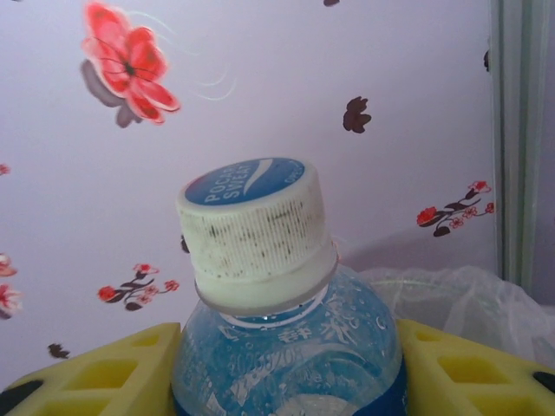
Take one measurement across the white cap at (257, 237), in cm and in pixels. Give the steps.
Physical size ≈ 3.1 cm
Edge pixels: (191, 253), (324, 221)
Size in the image = √((324 - 191)² + (253 - 221)²) = 137 px
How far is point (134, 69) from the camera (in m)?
0.339
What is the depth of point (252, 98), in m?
0.364
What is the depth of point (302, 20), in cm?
32.7
